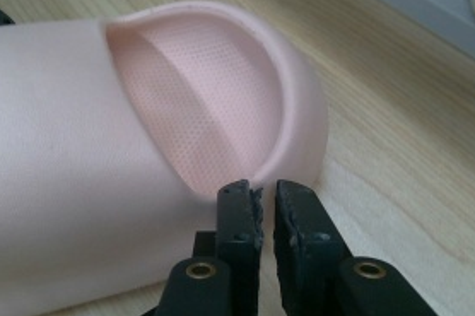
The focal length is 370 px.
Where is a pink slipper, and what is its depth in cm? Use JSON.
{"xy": [69, 197], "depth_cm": 9.9}
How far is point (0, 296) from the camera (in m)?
0.108
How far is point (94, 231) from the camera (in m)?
0.093
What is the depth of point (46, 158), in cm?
9.9
